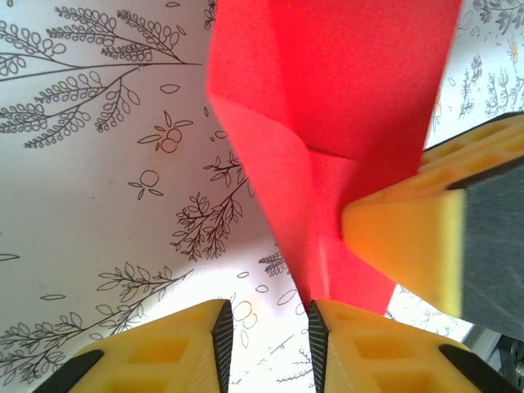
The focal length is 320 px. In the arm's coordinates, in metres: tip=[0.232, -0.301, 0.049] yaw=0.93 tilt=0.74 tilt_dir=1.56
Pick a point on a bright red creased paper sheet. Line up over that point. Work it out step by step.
Bright red creased paper sheet: at (306, 139)
Spot straight below the gripper: (217, 284)
Offset right in the picture ≈ 0.021 m
Offset up in the picture ≈ 0.053 m
Picture right, in the arm's axes = (cos(yaw), sin(yaw)) = (cos(0.93), sin(0.93)) = (0.598, 0.802)
Picture up, in the arm's axes = (-sin(yaw), cos(yaw)) = (-0.802, 0.598)
Move = offset right × picture right + offset up × picture up = 0.021 × (0.598, 0.802) + 0.053 × (-0.802, 0.598) = (-0.030, 0.049) m
Target = tip + move = (0.232, -0.301) + (-0.030, 0.049) = (0.202, -0.252) m
Length of the move = √((-0.030)² + 0.049²) = 0.057 m
Lined up before moving (within 0.02 m)? 0.057 ≥ 0.02, so no
